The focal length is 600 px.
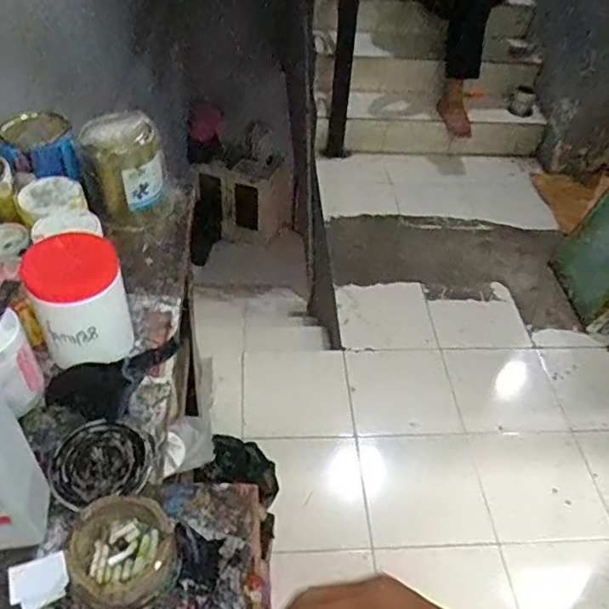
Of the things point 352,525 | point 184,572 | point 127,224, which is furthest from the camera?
point 352,525

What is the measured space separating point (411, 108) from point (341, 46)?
0.39 meters

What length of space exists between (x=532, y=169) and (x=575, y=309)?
72.6 centimetres

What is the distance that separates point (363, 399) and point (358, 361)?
0.395 ft

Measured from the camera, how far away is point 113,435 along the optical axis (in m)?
0.65

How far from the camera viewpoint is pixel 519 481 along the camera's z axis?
1531 mm

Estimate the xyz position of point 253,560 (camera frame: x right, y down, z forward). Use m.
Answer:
(-0.049, 0.247, 0.578)

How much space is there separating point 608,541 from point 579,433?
289 millimetres

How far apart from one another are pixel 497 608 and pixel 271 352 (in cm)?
86.2

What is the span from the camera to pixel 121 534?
57.6cm

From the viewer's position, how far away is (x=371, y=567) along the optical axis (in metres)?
1.33

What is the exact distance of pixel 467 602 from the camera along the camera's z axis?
1.37 meters

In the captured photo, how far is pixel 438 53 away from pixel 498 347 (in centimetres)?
123.3

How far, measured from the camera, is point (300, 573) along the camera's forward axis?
1.30 metres

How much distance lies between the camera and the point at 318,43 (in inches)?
98.51

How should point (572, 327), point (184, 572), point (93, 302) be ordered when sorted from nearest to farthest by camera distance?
point (184, 572), point (93, 302), point (572, 327)

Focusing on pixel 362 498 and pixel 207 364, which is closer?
pixel 362 498

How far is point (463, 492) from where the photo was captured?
1503mm

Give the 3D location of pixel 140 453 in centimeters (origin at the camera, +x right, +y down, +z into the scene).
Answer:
(-17.7, 16.1, 64.6)

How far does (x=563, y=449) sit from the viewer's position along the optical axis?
5.246ft

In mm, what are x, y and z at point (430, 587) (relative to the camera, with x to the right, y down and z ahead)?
(293, 657, 1390)

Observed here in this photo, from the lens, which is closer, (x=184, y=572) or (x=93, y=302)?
(x=184, y=572)

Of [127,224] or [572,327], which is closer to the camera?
[127,224]
